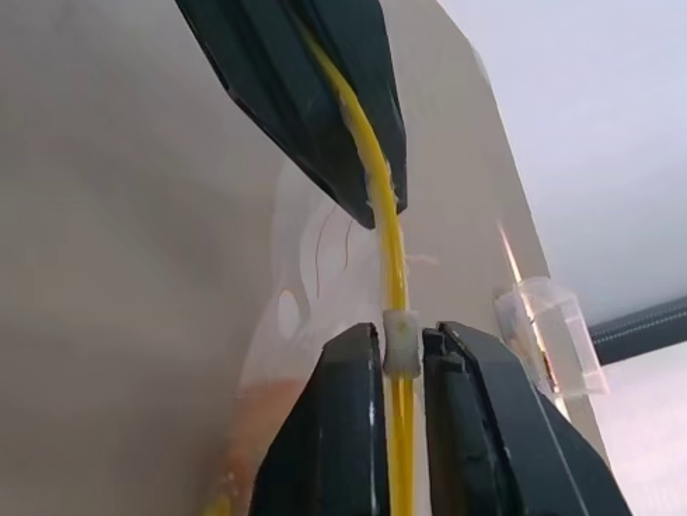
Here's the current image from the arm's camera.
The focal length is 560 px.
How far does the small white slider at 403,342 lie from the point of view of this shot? 9.5 cm
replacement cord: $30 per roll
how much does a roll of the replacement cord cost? $30 per roll
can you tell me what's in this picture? a long yellow cord-like strand runs down through a small white sleeve between two dark gripper jaws, with another dark pointed piece at the top and a beige surface behind.
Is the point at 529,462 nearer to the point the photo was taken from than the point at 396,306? yep
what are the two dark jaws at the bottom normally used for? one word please gripping
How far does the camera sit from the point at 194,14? 10.7 cm
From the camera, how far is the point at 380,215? 10.1 cm
